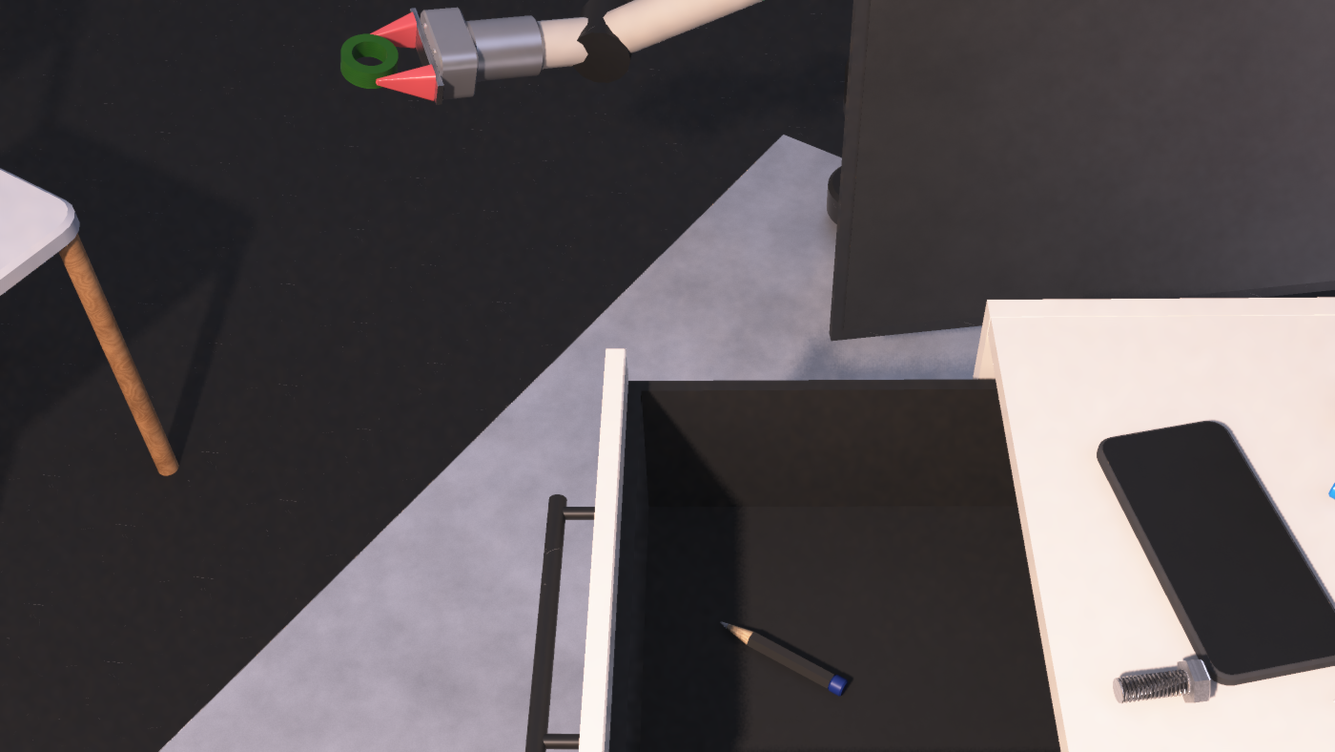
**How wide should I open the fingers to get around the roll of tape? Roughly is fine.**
2 in

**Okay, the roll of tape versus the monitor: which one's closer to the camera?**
The monitor

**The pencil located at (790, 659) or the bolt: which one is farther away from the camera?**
The pencil

